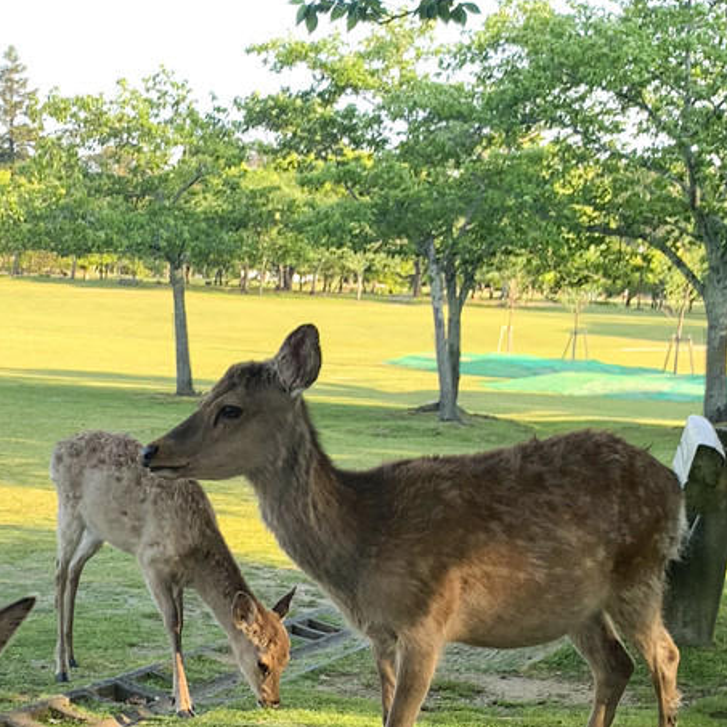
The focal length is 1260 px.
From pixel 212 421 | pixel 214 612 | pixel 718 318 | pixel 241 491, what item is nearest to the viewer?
pixel 212 421

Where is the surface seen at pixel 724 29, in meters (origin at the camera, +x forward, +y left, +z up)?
(27.22, -7.08, 6.54)

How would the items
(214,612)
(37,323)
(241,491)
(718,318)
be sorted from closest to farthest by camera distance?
(214,612) → (241,491) → (718,318) → (37,323)

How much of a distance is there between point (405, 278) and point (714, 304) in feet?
38.8

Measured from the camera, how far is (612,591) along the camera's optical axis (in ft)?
18.6

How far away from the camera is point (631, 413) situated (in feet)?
108

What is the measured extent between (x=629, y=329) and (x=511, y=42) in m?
55.1

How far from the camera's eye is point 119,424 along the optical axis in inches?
877

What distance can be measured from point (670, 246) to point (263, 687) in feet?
76.5

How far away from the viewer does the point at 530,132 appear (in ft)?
96.7

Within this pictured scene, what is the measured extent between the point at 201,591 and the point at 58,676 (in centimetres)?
109

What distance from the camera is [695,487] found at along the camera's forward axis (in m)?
8.34

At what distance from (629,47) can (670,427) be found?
7.49 meters

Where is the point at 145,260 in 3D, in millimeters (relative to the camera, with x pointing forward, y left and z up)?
(32275, 5608, 2604)

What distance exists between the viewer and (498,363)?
4887cm

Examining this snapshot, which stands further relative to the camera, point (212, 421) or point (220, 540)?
point (220, 540)

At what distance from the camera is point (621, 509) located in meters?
5.68

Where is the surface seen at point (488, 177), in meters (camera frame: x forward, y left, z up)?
(28.17, -2.59, 3.91)

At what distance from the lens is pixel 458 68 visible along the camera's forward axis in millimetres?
30420

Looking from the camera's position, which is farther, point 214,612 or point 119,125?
point 119,125

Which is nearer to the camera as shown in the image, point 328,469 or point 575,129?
point 328,469

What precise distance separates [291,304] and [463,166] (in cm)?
5069

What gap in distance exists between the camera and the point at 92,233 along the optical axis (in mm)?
30409
